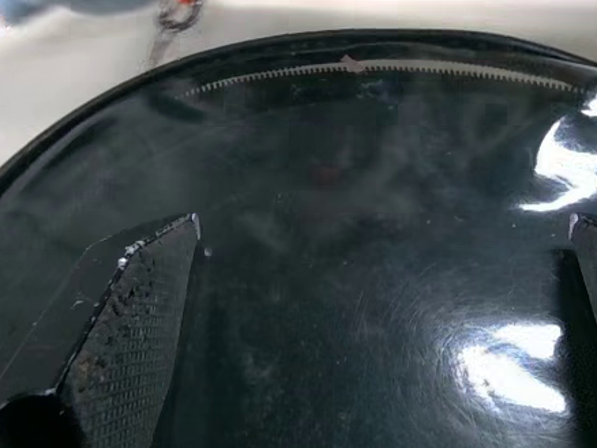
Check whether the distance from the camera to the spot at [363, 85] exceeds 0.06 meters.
Yes

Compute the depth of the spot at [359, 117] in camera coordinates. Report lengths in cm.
12.5

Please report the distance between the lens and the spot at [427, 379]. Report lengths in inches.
3.5

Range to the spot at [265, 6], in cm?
16.3

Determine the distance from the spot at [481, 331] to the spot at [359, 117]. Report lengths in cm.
5.7

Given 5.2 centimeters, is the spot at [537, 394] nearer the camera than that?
No

